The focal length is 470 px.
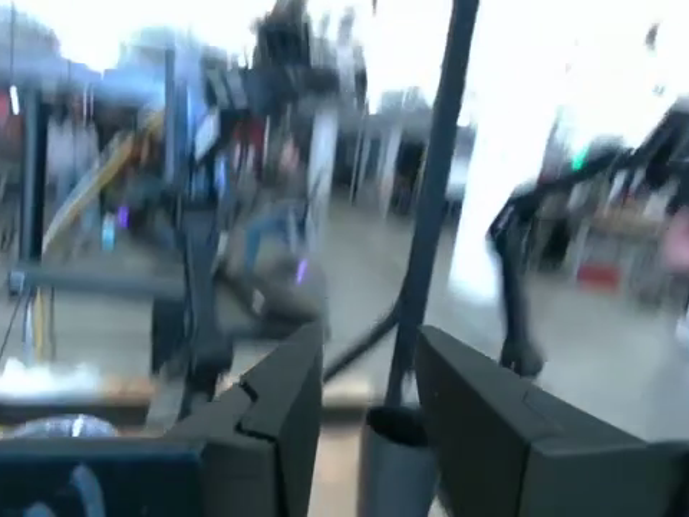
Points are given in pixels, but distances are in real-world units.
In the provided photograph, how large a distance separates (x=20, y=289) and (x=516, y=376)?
127.4 centimetres

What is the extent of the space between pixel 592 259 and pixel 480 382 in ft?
15.724

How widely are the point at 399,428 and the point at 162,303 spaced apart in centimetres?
82.0

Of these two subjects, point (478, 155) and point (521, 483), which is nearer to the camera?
point (521, 483)

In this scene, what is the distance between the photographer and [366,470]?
39.0 cm

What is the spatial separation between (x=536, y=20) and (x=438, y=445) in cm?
398.7

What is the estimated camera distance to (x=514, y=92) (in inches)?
138.35

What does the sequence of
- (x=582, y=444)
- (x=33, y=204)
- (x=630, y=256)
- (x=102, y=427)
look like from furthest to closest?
(x=630, y=256) → (x=33, y=204) → (x=102, y=427) → (x=582, y=444)

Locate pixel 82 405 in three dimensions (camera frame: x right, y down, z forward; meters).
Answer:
(-0.424, 0.238, 0.730)

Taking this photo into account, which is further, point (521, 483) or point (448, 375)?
point (448, 375)

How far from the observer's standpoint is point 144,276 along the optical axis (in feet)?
3.731

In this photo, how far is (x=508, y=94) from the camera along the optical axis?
3.523m

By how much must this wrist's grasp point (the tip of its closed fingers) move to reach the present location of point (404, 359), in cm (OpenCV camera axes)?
(9.2, 14.9, 67.0)

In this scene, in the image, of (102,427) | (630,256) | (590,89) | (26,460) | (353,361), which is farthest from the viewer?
(630,256)

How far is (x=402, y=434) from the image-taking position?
0.414m

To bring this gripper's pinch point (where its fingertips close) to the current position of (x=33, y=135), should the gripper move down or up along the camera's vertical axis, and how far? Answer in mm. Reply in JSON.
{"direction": "up", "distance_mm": 293}

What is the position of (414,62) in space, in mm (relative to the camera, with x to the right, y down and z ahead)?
(595, -1684, 4024)

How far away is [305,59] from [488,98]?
3.462 m

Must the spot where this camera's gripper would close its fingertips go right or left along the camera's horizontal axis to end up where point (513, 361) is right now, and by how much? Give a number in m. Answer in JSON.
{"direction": "right", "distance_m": 0.320}

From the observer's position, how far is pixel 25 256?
107.8cm

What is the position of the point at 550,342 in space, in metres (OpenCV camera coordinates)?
(1.497, 0.613, 3.419)

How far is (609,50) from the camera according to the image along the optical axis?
3.316 meters

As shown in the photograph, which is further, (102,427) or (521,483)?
(102,427)

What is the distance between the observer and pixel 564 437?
5.9 centimetres

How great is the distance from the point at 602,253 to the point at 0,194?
527.9 centimetres

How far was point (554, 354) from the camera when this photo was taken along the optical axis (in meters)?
3.265

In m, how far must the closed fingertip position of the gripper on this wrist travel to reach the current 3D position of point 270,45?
0.401
